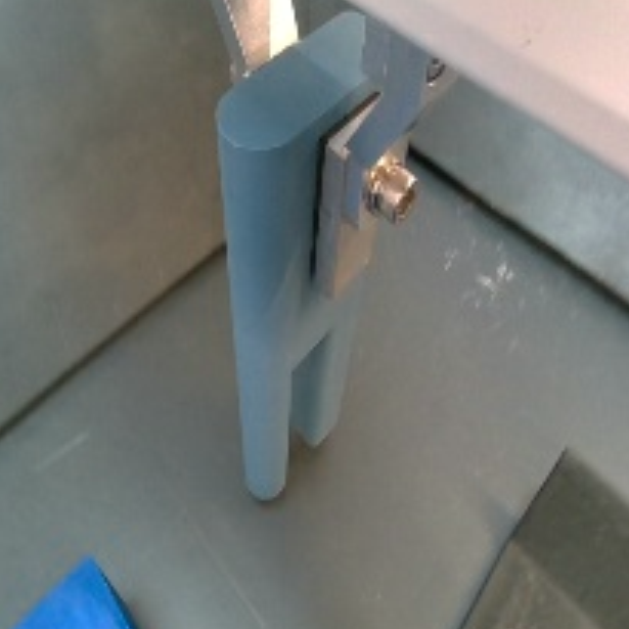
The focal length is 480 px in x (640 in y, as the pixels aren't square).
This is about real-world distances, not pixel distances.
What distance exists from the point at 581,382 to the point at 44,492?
295 mm

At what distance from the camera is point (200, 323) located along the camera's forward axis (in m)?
0.287

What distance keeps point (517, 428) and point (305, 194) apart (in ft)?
0.608

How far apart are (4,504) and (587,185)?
361 mm

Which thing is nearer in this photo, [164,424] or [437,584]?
[437,584]

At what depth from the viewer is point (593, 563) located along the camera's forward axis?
21.3 centimetres

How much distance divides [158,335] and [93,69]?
118 millimetres

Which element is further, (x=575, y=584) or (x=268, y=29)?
(x=575, y=584)

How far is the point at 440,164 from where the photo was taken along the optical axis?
357 mm

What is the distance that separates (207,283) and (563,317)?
0.726ft

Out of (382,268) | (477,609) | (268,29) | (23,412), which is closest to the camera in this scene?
(268,29)

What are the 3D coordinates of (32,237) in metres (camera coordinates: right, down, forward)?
(-0.150, -0.031, 0.244)

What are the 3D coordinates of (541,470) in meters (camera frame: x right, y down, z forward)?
(0.117, 0.061, 0.255)

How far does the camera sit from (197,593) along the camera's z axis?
0.213 m

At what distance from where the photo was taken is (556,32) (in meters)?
0.068

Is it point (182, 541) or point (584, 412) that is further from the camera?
point (584, 412)

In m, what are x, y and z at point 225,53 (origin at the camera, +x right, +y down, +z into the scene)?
(-0.057, -0.126, 0.308)

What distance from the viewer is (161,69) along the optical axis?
0.930ft

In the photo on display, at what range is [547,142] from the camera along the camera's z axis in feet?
1.068

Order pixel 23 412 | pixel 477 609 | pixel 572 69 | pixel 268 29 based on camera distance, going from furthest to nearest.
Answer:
pixel 23 412 → pixel 477 609 → pixel 268 29 → pixel 572 69

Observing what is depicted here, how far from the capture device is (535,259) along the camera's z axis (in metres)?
0.330

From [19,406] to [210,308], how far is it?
0.368 feet

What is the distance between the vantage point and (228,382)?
268mm
